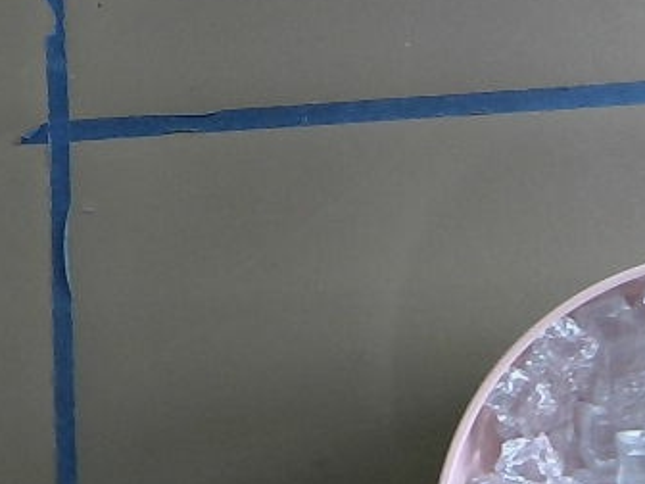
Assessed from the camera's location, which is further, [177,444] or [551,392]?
[177,444]

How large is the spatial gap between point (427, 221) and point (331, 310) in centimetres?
5.8

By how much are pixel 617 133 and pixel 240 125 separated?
0.168 m

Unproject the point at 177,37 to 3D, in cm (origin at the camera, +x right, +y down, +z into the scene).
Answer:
(-6.7, -9.4, 40.4)

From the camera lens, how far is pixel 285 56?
400 millimetres

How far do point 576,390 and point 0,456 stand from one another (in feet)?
0.850

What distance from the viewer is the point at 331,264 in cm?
40.2

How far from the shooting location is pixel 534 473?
13.58 inches

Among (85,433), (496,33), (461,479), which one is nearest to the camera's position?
(461,479)

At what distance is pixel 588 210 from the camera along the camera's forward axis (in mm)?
390

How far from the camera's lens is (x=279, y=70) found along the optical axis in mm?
400

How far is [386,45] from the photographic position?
39.5 centimetres

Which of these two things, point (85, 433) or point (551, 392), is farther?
point (85, 433)

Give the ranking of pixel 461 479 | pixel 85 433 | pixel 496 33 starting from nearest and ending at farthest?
pixel 461 479 < pixel 496 33 < pixel 85 433

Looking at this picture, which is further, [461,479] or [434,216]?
[434,216]

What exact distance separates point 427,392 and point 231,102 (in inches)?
6.17

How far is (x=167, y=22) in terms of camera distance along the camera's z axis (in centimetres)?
40.4

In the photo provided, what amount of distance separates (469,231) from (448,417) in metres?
0.082

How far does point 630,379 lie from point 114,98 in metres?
0.252

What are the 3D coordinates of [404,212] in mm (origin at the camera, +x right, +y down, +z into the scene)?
(37, -13, 398)

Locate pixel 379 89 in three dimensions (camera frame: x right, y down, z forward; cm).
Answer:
(2.6, -6.9, 39.6)

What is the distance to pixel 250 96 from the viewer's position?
0.402 meters

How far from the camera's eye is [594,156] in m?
0.389
